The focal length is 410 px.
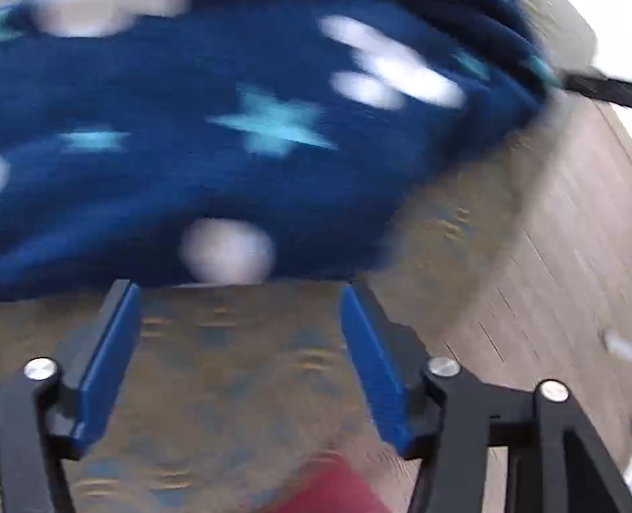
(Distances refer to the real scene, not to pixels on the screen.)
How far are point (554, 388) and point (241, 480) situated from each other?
15.3cm

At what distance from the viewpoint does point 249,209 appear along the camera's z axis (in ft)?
0.556

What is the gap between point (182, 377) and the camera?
0.180 m

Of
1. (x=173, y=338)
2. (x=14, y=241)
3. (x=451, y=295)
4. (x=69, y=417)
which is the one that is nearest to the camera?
(x=69, y=417)

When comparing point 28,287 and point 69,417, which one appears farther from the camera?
point 28,287

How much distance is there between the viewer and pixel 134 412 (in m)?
0.167

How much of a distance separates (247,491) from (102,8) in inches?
11.04

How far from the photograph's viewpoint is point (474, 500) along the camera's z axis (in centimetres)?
5.4

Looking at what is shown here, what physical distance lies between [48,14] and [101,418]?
230 millimetres

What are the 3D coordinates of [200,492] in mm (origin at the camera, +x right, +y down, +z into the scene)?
(-49, 117, 168)

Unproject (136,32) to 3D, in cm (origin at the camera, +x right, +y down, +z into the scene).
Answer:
(-10.0, -12.8, 19.2)

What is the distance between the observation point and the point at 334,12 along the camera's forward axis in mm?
247

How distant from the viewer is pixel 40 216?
144 millimetres

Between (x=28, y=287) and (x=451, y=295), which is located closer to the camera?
(x=28, y=287)

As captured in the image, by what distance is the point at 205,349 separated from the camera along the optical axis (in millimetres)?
188

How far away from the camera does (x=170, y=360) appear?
0.180 m

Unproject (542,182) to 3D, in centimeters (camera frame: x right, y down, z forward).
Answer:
(19.8, -5.4, 30.9)

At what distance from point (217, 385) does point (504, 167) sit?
0.249 m

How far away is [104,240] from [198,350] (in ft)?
0.231

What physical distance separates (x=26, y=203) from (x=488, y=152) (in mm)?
297

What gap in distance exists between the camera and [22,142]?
15.2cm

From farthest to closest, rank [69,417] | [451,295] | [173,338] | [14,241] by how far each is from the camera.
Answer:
[451,295]
[173,338]
[14,241]
[69,417]

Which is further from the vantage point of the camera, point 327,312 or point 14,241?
point 327,312
